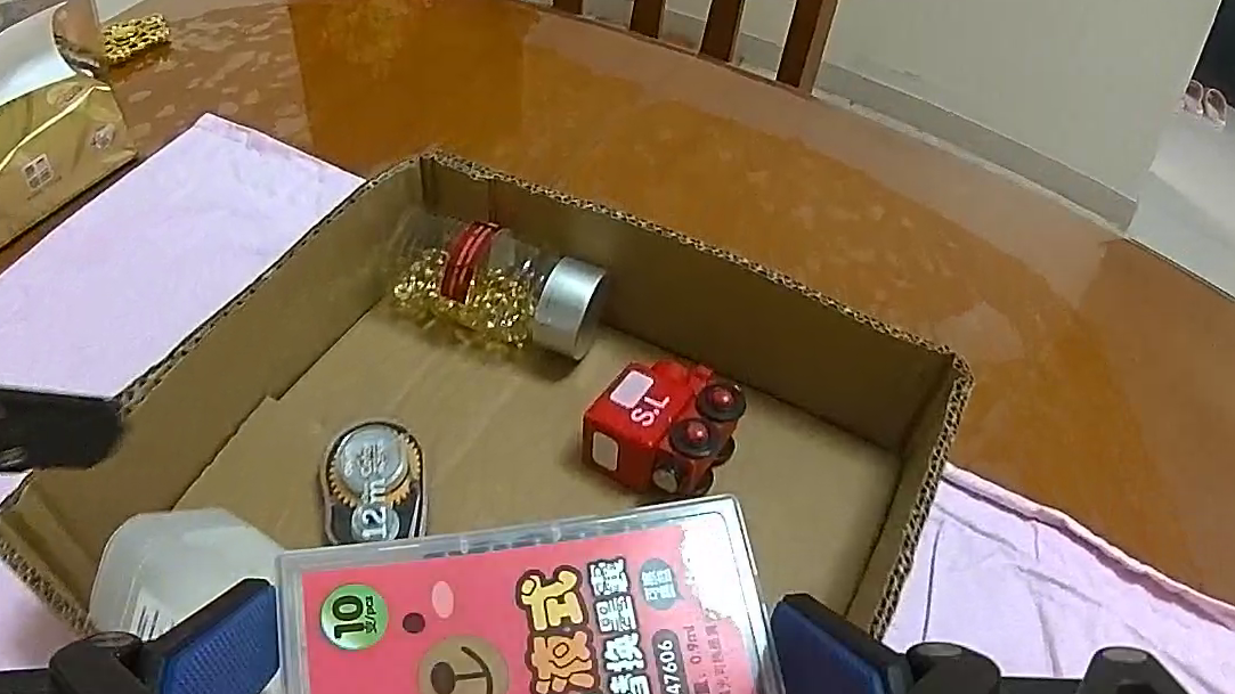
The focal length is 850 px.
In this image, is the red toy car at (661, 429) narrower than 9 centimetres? yes
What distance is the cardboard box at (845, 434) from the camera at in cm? roughly 33.8 centimetres
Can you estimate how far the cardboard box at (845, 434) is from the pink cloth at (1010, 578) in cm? roughly 9.4 centimetres
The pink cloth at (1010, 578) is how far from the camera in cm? roughly 30.2 centimetres
